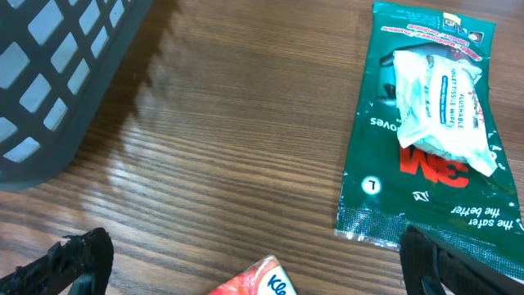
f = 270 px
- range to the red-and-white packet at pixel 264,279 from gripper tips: 0.10m.
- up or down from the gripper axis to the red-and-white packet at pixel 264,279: Down.
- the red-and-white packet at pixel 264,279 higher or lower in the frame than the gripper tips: Lower.
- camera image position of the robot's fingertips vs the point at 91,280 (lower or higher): Higher.
